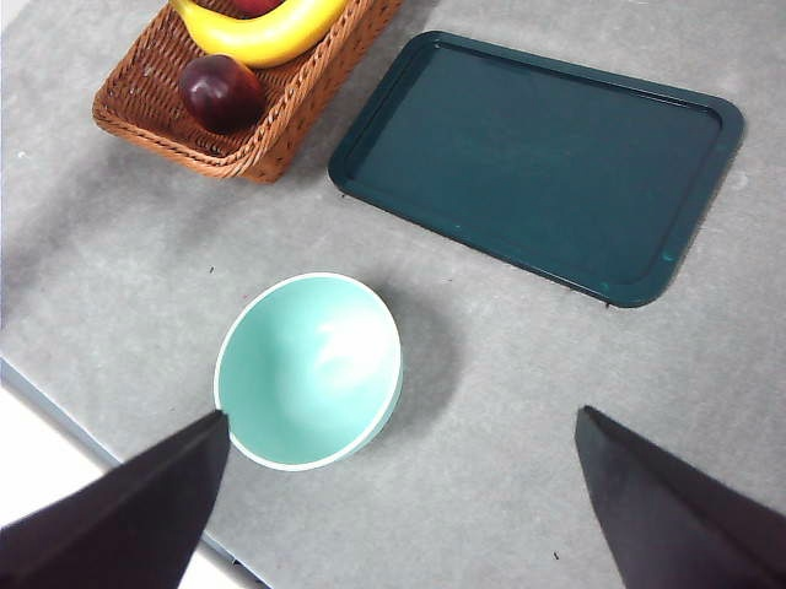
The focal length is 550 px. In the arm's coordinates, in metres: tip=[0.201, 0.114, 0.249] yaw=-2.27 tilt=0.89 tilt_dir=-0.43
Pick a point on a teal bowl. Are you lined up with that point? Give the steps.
Teal bowl: at (307, 383)
Spot straight below the gripper: (526, 519)
Offset right in the image ≈ -0.141 m
Offset up in the image ≈ 0.090 m
Image right, in the arm's axes = (cos(yaw), sin(yaw)) = (cos(-2.27), sin(-2.27)) = (-0.644, -0.765)
Image up, in the arm's axes = (-sin(yaw), cos(yaw)) = (0.765, -0.644)
Move = offset right · image right + offset up · image up = -0.141 · (-0.644, -0.765) + 0.090 · (0.765, -0.644) = (0.160, 0.050) m
Goal = tip + move = (0.201, 0.114) + (0.160, 0.050) = (0.361, 0.164) m
Length of the move = √(0.160² + 0.050²) = 0.168 m
Lined up (within 0.02 m)? 0.168 ≥ 0.02, so no
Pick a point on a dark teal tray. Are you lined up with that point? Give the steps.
Dark teal tray: at (577, 172)
Spot straight below the gripper: (526, 519)
Offset right in the image ≈ 0.058 m
Offset up in the image ≈ 0.221 m
Image right, in the arm's axes = (cos(yaw), sin(yaw)) = (cos(-2.27), sin(-2.27)) = (-0.644, -0.765)
Image up, in the arm's axes = (-sin(yaw), cos(yaw)) = (0.765, -0.644)
Move = offset right · image right + offset up · image up = 0.058 · (-0.644, -0.765) + 0.221 · (0.765, -0.644) = (0.132, -0.187) m
Goal = tip + move = (0.201, 0.114) + (0.132, -0.187) = (0.333, -0.073) m
Length of the move = √(0.132² + (-0.187)²) = 0.229 m
Lined up (within 0.02 m)? 0.229 ≥ 0.02, so no
